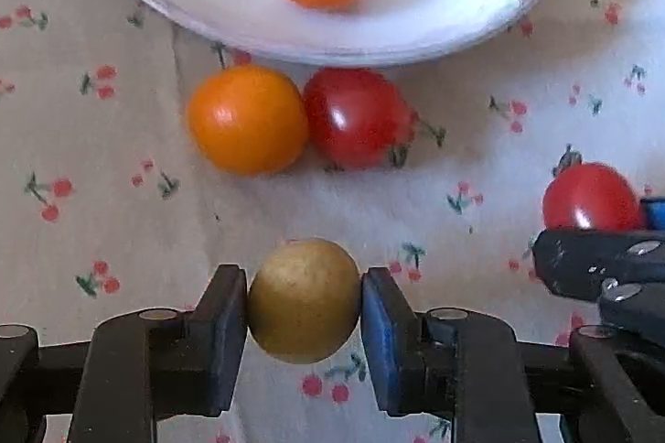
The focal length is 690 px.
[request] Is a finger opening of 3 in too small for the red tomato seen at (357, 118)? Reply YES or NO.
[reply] NO
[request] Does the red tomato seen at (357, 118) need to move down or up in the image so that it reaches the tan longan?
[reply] down
